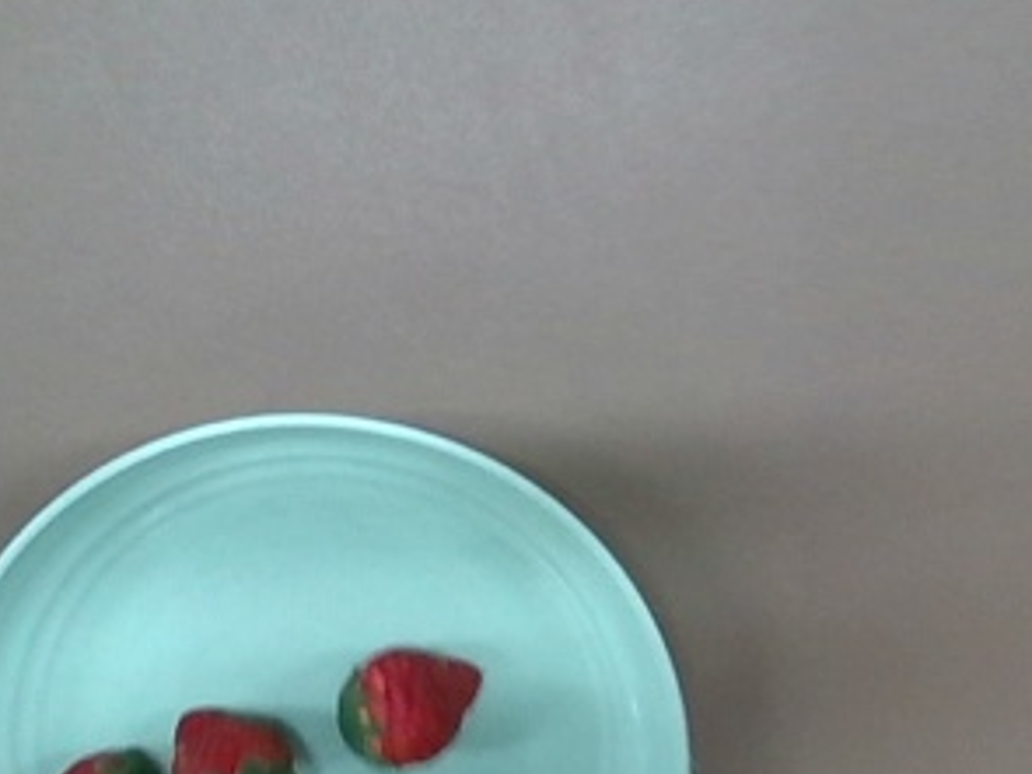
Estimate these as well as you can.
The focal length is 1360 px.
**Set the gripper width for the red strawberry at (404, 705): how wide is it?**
Approximately 3.0 cm

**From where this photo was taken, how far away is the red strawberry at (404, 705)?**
Approximately 34.6 cm

